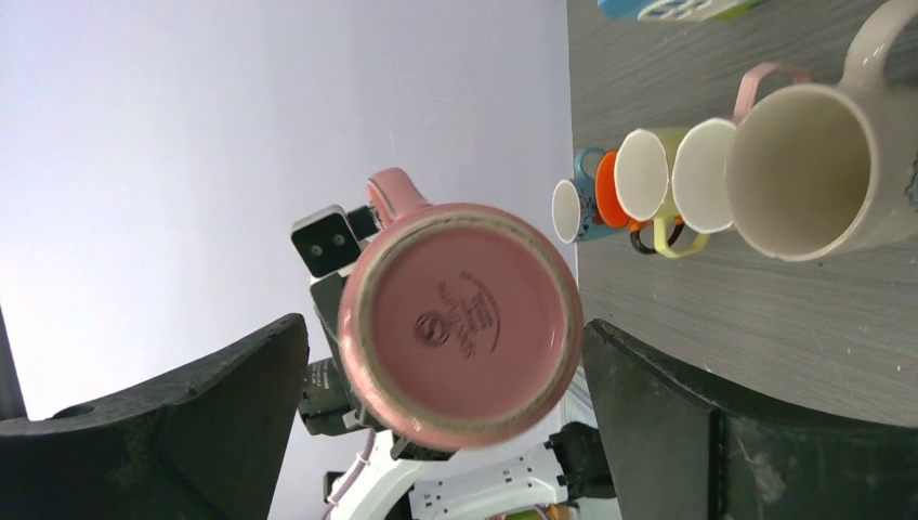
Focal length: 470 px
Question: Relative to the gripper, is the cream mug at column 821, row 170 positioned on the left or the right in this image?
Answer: Right.

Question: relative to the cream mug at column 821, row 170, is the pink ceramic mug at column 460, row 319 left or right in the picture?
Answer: Left.

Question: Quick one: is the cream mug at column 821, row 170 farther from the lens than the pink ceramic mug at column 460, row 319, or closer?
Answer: Farther.

